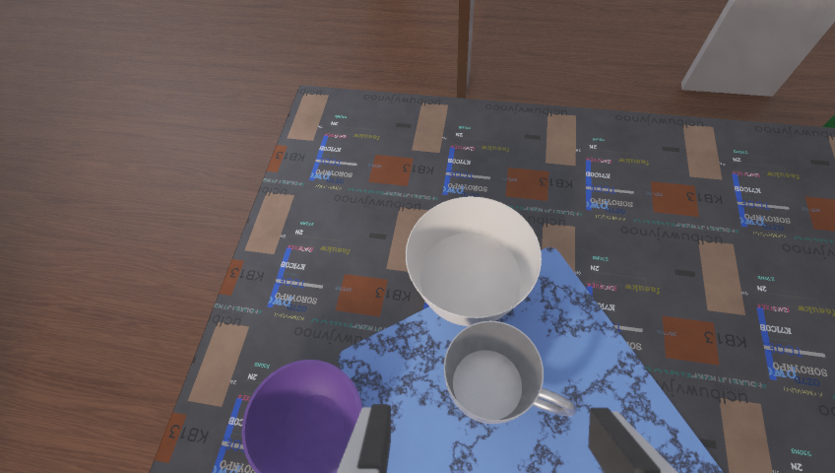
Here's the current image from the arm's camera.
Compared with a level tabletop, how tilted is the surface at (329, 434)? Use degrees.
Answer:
1°.
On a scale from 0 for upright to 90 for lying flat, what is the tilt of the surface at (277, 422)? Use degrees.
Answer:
46°.
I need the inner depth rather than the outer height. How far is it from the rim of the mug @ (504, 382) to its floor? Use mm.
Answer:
76 mm.
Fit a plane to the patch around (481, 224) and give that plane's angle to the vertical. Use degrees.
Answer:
11°.
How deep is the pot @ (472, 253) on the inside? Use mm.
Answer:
65 mm.
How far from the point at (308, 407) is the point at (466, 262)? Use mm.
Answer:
247 mm.
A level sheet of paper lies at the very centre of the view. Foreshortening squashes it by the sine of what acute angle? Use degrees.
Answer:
61°.
